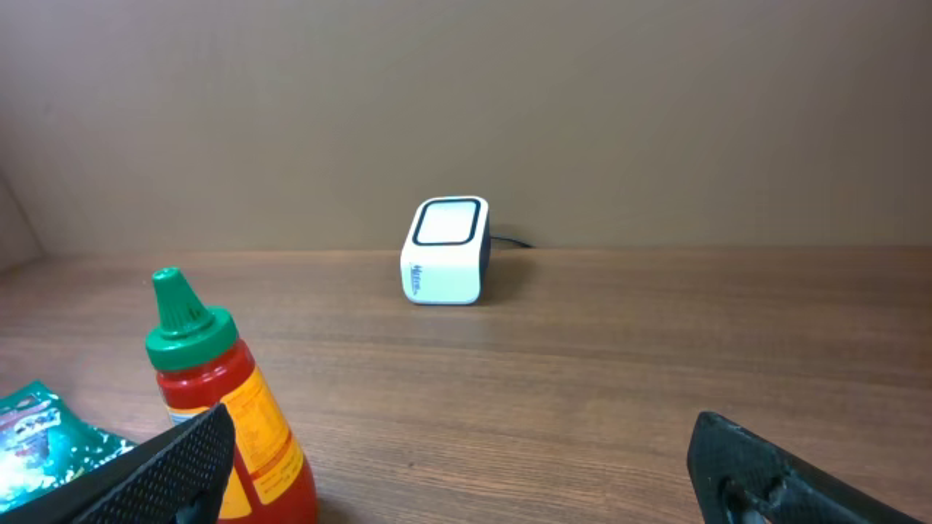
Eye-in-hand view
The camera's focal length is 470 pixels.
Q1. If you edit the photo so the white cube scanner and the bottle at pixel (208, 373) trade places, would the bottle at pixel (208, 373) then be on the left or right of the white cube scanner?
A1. right

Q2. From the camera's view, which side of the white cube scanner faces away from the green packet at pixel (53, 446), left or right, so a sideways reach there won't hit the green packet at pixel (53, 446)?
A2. right

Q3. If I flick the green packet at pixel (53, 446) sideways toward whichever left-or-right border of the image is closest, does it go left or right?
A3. left

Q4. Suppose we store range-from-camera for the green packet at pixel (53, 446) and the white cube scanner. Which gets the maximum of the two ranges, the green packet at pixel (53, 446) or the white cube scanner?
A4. the white cube scanner

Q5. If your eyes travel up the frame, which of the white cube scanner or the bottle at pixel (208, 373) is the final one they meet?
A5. the white cube scanner

